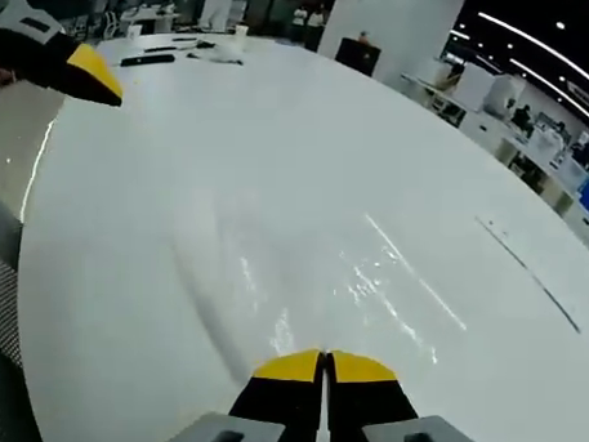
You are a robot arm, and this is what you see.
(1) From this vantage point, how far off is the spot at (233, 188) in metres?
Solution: 0.28 m.
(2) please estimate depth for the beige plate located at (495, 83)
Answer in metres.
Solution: I can't see the beige plate here.
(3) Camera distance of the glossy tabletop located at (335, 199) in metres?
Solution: 0.31 m.
